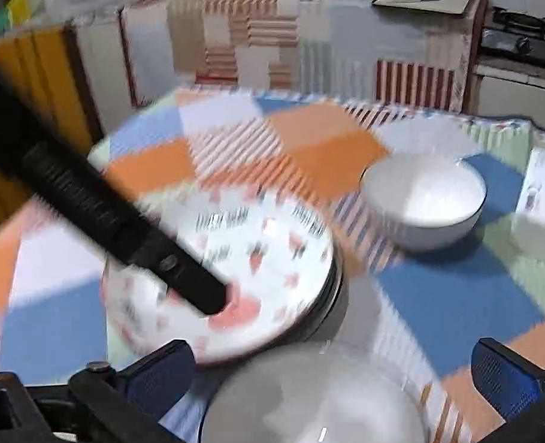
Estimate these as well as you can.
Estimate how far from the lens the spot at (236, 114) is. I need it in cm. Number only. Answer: 68.9
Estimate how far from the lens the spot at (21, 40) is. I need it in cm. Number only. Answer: 68.5
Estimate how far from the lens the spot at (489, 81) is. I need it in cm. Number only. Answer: 118.5
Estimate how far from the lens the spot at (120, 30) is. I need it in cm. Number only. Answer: 168.2
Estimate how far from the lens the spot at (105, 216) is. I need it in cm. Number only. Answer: 13.7
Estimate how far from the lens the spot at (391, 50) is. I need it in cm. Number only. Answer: 127.3
